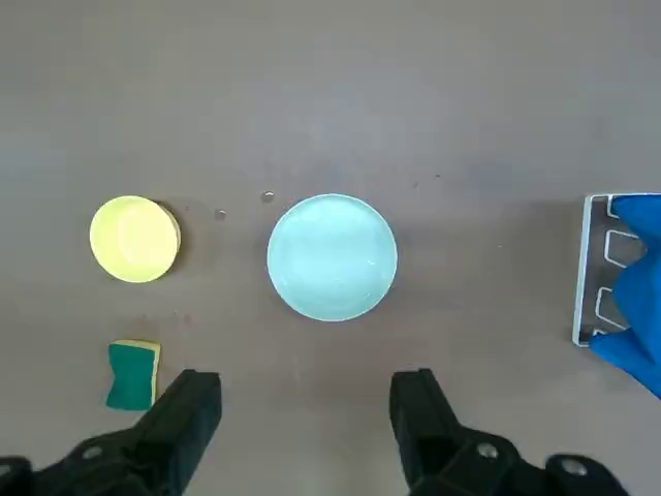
Query: In the real world, how wide is the plate @ (x=332, y=253)?
Result: approximately 183 millimetres
Query: Before I do anything, I need to know how wide the sponge is.
Result: approximately 63 millimetres
